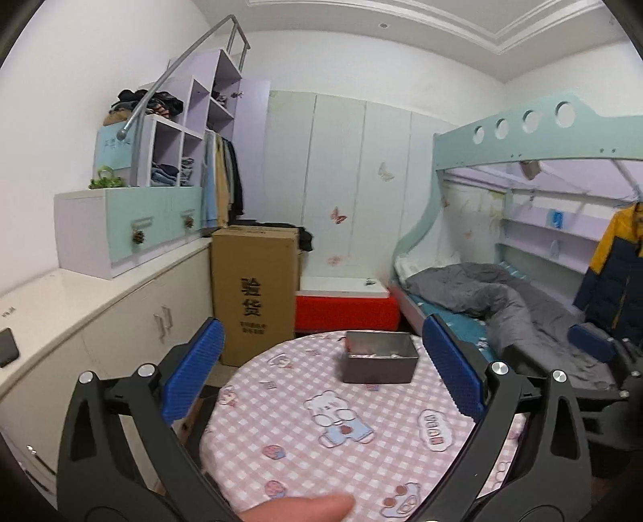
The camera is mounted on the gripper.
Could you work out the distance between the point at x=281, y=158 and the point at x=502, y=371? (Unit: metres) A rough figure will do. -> roughly 1.91 metres
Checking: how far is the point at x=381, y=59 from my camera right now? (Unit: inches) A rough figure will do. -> About 65 inches from the camera.
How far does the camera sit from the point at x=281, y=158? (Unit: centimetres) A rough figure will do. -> It's roughly 178 centimetres from the lens.
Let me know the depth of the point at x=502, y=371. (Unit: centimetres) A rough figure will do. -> 6 centimetres or so.
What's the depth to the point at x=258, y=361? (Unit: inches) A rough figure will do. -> Estimated at 19 inches.
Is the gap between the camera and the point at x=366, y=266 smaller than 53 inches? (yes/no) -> No.
